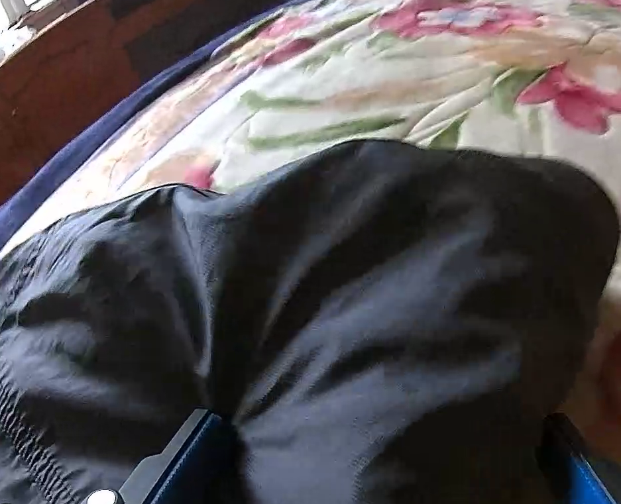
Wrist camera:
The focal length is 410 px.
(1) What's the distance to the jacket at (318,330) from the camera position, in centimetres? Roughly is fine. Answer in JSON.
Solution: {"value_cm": 11}
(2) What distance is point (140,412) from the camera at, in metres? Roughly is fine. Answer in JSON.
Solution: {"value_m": 0.12}
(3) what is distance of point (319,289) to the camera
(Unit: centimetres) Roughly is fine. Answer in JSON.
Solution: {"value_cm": 11}
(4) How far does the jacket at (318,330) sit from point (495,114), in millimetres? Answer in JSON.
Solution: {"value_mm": 205}
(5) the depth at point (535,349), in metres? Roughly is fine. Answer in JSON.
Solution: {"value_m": 0.08}
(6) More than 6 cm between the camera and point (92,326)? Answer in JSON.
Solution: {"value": true}
